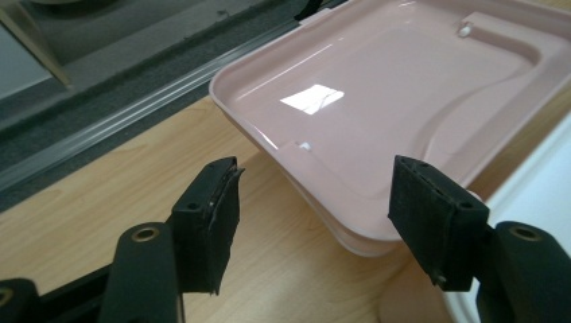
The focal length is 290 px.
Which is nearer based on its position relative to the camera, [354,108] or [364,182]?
[364,182]

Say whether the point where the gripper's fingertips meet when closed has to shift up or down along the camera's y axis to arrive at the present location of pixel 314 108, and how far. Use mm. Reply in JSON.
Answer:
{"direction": "up", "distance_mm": 44}

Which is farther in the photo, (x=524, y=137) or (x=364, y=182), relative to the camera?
(x=524, y=137)

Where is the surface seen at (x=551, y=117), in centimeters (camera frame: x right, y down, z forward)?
(26.9, -4.5, 29.4)

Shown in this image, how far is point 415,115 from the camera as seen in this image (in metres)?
0.189

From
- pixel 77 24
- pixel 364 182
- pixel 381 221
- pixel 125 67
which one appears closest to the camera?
pixel 381 221

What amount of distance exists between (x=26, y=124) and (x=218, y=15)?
916mm

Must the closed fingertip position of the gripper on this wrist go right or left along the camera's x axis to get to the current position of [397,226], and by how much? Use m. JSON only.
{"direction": "right", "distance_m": 0.027}

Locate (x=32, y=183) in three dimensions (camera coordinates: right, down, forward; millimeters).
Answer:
(-874, 76, 1002)

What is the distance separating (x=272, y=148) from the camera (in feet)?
0.536

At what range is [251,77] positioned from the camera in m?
0.213

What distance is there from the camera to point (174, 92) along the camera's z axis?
115.4cm

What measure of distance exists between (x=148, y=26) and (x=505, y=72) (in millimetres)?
1532

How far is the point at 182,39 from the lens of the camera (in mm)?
1311

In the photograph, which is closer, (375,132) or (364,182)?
(364,182)

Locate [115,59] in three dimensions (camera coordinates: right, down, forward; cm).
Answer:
(-74.4, -44.5, 126.5)

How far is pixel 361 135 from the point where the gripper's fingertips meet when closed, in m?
0.083

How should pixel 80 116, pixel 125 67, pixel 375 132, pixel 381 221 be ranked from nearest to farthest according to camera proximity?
pixel 381 221, pixel 375 132, pixel 80 116, pixel 125 67

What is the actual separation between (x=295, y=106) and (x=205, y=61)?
3.793ft

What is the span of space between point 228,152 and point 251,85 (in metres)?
0.093

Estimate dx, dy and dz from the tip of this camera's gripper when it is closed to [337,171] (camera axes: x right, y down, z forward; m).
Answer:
(0.020, -0.002, 0.055)

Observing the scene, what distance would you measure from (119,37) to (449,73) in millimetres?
1526

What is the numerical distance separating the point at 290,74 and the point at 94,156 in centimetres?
105.2

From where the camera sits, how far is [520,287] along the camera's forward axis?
51 millimetres

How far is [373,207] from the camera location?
0.145m

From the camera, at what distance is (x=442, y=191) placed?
2.94 inches

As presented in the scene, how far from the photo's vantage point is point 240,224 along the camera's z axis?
0.820 feet
